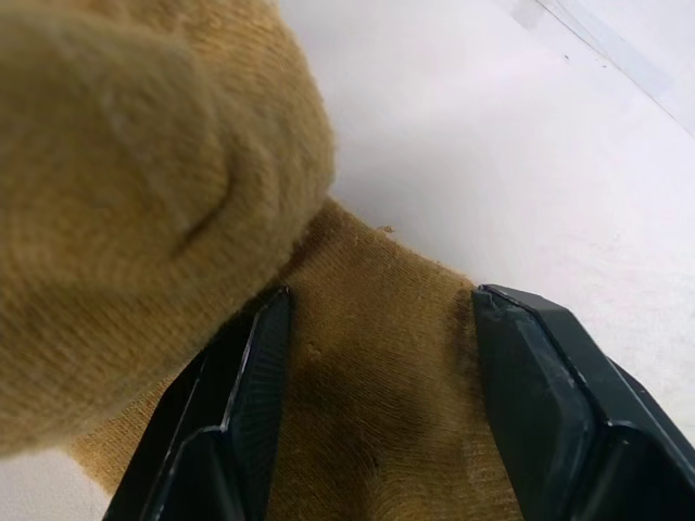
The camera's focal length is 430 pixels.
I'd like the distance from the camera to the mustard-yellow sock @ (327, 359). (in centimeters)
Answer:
approximately 9.4 cm
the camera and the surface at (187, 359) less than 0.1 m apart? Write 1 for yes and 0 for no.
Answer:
1
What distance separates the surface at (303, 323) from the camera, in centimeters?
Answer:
approximately 9.6 cm
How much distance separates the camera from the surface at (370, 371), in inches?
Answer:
approximately 3.6 in
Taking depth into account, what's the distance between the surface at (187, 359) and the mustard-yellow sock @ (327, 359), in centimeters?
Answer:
approximately 3.5 cm
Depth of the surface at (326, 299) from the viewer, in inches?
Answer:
approximately 3.8 in
